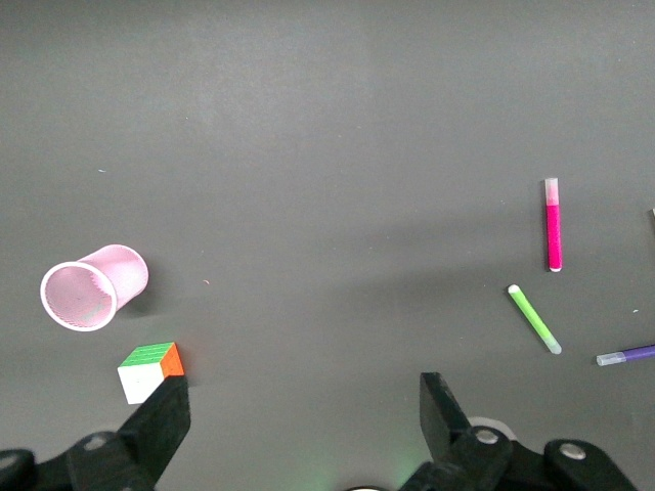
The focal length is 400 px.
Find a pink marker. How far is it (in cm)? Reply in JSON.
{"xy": [551, 183], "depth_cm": 53.0}
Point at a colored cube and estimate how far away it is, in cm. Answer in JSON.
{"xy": [148, 363], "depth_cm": 54.4}
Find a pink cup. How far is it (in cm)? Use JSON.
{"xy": [85, 291], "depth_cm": 52.4}
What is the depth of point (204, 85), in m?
0.500
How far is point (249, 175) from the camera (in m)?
0.531
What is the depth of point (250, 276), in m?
0.570
